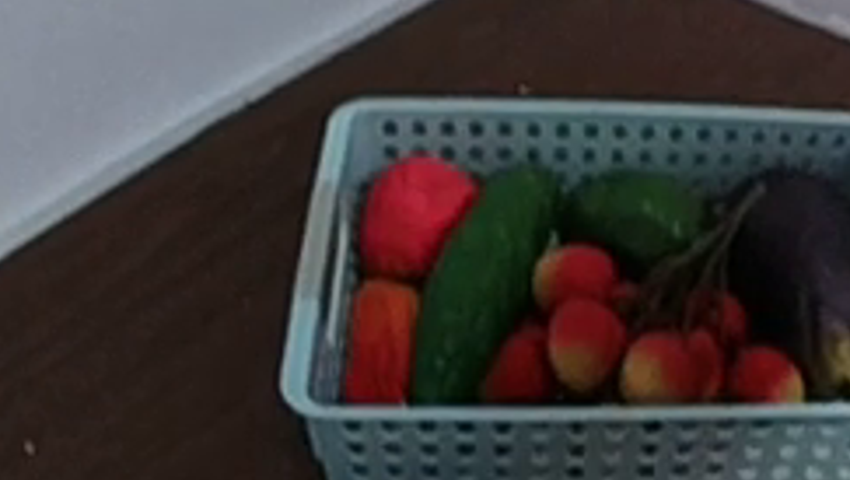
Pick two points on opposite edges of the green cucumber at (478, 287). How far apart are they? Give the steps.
Real span ≈ 4.5 cm
Endpoints: (434, 263), (523, 312)
Span in pixels = √((523 − 434)² + (312 − 263)²) = 102 px
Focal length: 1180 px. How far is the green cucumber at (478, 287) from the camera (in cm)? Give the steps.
Depth = focal length × real span ÷ span in pixels = 1180 × 4.5 ÷ 102 = 52.1 cm
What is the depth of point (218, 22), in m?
0.723
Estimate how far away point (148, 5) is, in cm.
67.0
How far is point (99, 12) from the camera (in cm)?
64.4
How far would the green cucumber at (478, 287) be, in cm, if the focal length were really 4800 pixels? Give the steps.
Depth = focal length × real span ÷ span in pixels = 4800 × 4.5 ÷ 102 = 211.8 cm
